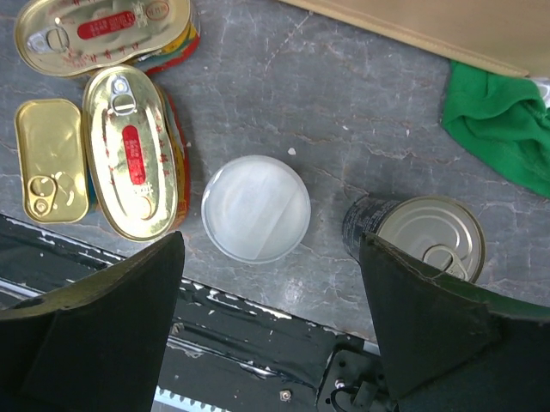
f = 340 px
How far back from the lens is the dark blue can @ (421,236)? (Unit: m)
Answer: 0.220
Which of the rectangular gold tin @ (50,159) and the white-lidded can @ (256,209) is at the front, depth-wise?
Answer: white-lidded can
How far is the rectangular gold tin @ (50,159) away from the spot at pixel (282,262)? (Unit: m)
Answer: 0.220
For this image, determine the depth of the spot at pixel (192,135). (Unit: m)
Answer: 0.318
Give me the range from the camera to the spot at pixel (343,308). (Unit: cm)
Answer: 32.9
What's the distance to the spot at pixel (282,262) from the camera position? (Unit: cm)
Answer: 32.6
